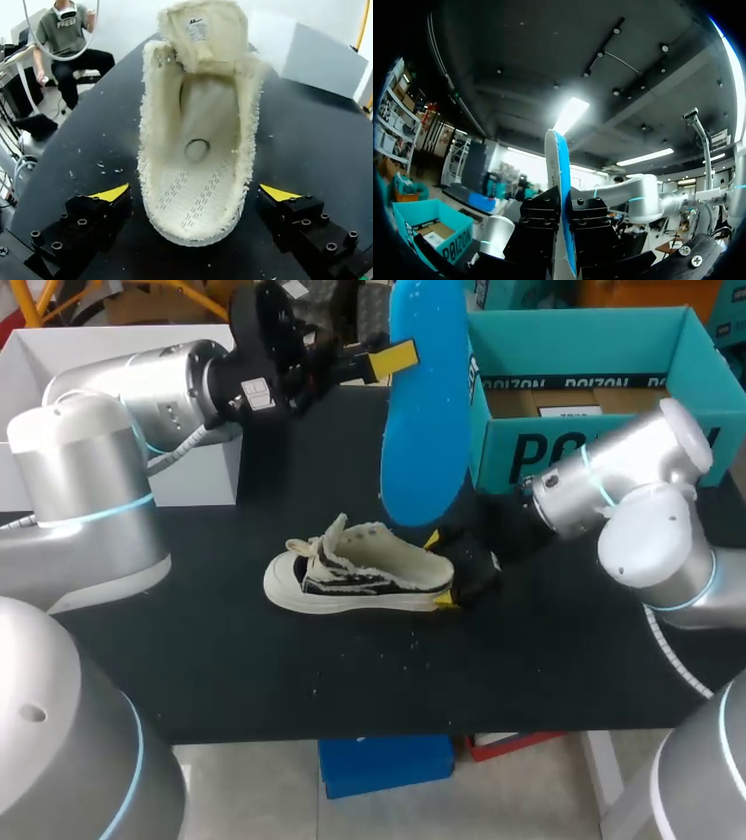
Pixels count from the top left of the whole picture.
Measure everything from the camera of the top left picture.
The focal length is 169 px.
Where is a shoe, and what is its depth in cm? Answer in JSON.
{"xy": [197, 147], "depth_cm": 15.9}
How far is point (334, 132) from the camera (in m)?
0.223
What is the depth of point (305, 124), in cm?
23.1
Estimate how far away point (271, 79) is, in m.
0.333
